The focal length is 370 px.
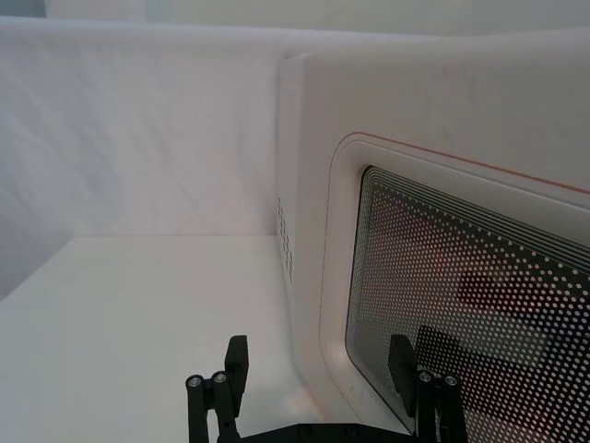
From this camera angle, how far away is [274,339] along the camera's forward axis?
0.360 metres

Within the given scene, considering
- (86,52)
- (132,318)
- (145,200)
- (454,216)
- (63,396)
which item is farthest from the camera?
(145,200)

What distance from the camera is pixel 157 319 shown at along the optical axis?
37.9 cm

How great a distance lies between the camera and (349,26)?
0.567 metres

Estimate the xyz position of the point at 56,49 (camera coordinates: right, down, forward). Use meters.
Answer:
(-0.301, -0.215, 0.451)

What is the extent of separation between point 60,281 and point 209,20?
42.1 centimetres

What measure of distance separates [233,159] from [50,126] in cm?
24.7

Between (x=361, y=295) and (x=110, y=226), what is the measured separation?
46.5 cm

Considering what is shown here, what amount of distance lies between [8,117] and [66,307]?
0.281 meters

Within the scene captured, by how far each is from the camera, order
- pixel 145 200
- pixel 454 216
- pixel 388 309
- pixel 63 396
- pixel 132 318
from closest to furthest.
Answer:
pixel 454 216 → pixel 388 309 → pixel 63 396 → pixel 132 318 → pixel 145 200

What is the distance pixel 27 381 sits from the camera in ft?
0.979

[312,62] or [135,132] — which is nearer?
[312,62]

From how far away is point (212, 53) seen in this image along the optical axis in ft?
1.536

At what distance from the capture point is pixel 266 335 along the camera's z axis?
36.4 centimetres

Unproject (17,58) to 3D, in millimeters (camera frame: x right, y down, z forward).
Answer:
(-350, -203, 451)

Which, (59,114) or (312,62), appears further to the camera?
(59,114)

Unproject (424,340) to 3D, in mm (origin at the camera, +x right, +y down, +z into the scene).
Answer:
(62, 58, 179)

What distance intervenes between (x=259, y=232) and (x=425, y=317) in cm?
42.3

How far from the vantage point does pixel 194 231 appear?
567 mm

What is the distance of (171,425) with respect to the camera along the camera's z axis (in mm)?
270

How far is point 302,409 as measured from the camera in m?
0.285

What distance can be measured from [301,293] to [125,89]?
0.384m

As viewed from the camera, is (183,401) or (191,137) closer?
(183,401)
